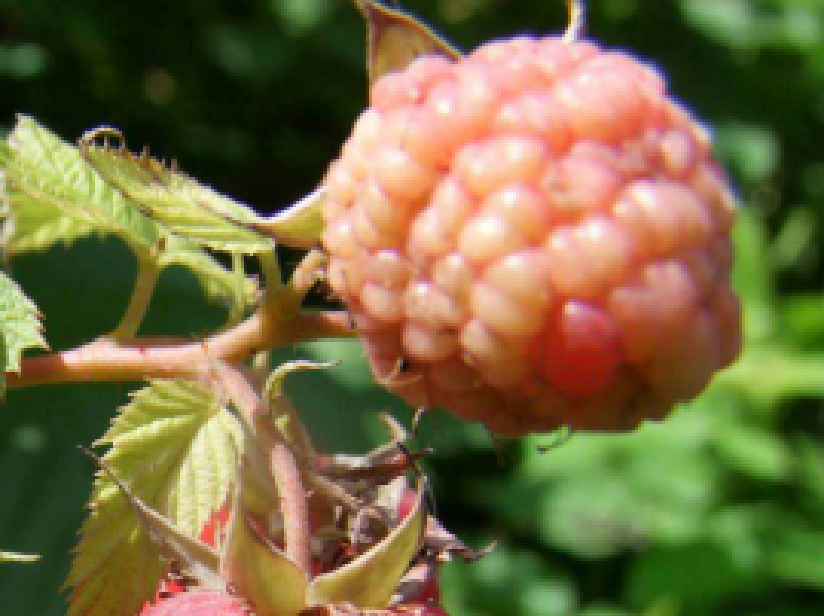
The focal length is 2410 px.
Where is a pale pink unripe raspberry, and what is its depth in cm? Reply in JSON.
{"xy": [535, 239], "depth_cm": 10.4}
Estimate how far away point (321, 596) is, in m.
0.118
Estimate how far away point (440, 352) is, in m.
0.107
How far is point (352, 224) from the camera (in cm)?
10.9
